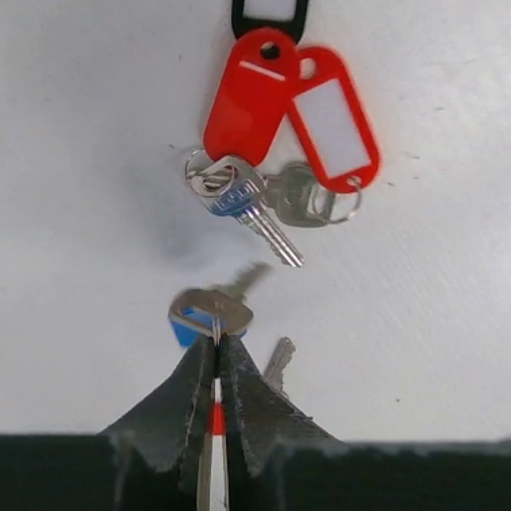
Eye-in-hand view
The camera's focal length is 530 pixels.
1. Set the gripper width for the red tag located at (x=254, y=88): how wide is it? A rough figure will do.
approximately 2 cm
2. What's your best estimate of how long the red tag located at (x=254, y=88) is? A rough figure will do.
approximately 4 cm
